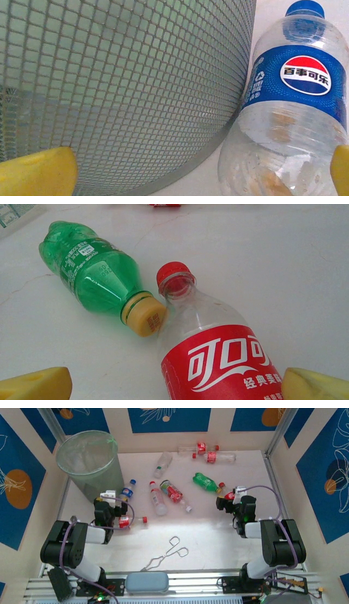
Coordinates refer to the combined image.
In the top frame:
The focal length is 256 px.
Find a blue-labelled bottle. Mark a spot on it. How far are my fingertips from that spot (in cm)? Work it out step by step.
Where the fingertips would meet: at (202, 159), depth: about 9.4 cm
Blue-labelled bottle: at (295, 110), depth: about 12.0 cm
Forward = object depth - fingertip depth = 12.0 - 9.4 = 2.6 cm
Right of the fingertips: about 4.4 cm
Down from the fingertips: about -1.3 cm
Distance = sqrt(forward^2 + right^2 + down^2) = sqrt(2.6^2 + 4.4^2 + (-1.3)^2) = 5.3 cm
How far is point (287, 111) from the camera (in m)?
0.121
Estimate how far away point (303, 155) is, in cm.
10.7
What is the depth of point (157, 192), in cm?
15.7
